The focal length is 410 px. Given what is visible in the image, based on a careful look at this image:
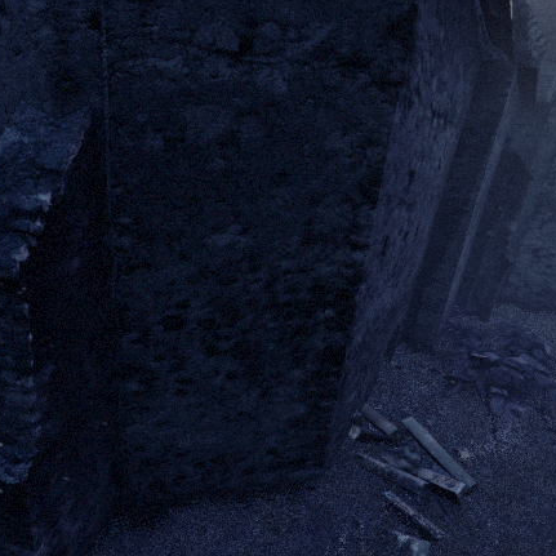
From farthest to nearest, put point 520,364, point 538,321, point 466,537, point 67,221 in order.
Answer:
1. point 538,321
2. point 520,364
3. point 466,537
4. point 67,221

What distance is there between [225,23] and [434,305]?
8737mm

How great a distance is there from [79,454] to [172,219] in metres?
2.63

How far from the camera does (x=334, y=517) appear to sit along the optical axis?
5638 millimetres

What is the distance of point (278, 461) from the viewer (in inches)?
224

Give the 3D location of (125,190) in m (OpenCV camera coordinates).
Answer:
(-1.43, -0.80, 3.88)

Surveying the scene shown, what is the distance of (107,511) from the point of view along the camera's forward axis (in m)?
4.81

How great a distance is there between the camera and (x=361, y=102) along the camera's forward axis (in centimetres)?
445

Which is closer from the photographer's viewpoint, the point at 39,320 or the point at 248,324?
the point at 39,320

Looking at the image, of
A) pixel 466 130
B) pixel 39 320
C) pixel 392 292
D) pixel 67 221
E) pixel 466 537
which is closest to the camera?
pixel 39 320

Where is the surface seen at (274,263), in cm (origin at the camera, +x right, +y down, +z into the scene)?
(-6, -14, 467)

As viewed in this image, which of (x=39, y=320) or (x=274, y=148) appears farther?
(x=274, y=148)

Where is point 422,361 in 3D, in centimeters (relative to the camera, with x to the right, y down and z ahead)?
(368, 220, 1067)

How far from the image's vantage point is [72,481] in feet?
13.1

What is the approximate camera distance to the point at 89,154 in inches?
144

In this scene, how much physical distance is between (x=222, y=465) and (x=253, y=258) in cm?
290

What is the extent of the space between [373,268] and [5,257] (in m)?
4.20

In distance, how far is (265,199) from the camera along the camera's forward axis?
4401 mm

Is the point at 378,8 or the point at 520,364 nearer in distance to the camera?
the point at 378,8

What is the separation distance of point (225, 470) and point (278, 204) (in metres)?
3.60

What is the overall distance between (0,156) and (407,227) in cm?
558

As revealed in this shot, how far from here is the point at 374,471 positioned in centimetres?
644

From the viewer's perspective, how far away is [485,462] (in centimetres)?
710
